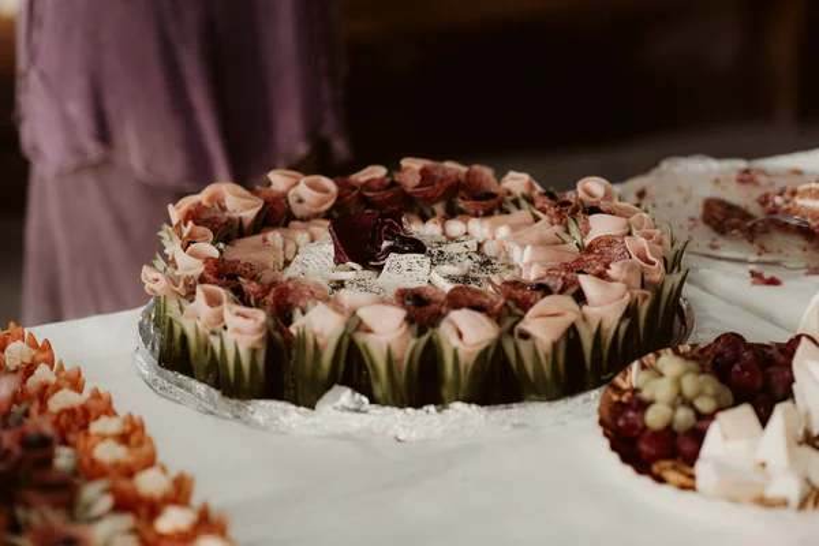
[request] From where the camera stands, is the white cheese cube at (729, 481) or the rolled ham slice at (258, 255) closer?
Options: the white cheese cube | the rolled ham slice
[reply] the white cheese cube
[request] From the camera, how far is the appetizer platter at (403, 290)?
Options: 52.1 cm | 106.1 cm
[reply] 106.1 cm
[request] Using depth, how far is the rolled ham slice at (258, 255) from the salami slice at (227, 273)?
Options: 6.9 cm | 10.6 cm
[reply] 6.9 cm
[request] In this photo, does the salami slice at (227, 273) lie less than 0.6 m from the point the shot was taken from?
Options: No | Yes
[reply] No
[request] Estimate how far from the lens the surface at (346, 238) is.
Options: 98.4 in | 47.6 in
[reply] 47.6 in
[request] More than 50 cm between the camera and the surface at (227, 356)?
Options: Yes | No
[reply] Yes
